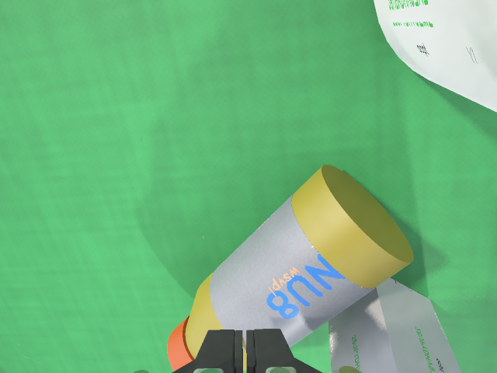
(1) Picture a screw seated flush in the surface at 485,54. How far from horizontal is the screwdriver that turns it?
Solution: 0 degrees
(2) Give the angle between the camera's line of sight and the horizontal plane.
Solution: 63 degrees
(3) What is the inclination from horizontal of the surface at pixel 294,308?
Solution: 1 degree
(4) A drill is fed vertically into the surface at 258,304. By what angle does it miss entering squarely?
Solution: 24 degrees
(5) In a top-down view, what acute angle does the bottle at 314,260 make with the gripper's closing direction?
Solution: 51 degrees
